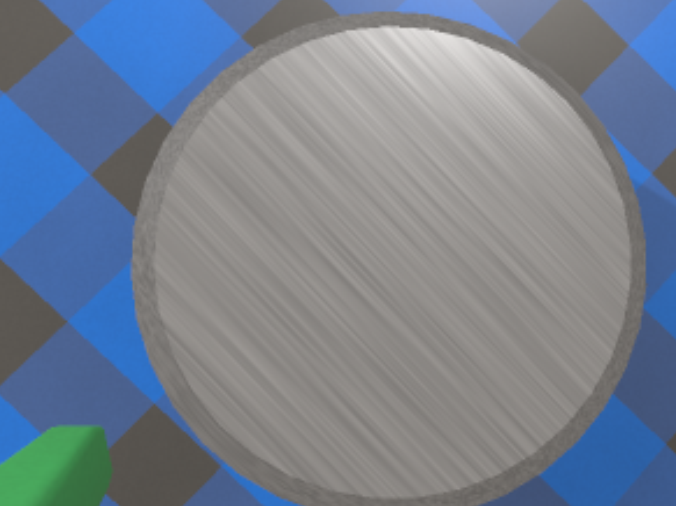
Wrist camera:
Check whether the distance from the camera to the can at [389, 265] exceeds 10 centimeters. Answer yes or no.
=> Yes
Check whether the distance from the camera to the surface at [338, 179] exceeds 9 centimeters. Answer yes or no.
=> Yes
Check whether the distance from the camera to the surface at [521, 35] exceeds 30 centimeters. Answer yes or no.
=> No
